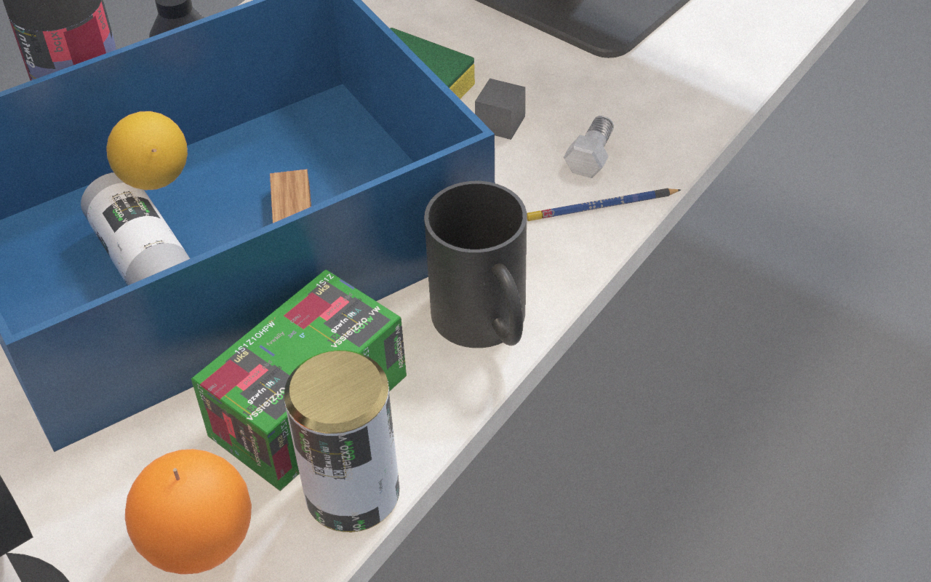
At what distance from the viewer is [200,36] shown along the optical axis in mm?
1083

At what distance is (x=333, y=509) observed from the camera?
854 millimetres

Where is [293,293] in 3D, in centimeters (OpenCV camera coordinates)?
(-12.9, 0.2, 96.2)

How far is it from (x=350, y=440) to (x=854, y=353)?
1382 millimetres

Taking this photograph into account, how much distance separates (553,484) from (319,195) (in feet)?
2.86

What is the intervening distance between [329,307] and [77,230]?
0.925 ft

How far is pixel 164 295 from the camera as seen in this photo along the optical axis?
0.89 metres

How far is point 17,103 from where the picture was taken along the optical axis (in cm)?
102.8

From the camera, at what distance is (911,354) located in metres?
2.00

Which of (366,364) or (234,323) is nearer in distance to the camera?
(366,364)

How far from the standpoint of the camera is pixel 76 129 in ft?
3.53

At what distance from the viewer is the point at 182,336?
0.93 m

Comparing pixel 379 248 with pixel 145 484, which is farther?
pixel 379 248

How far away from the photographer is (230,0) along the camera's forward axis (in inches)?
105.63

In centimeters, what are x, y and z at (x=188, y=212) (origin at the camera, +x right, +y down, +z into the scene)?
(-23.5, -6.7, 109.1)

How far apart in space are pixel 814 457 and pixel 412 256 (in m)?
1.06

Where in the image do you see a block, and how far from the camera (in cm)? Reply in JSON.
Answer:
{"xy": [501, 107], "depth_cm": 112.5}

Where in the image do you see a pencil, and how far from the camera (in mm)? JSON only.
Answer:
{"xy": [600, 204], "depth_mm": 1081}
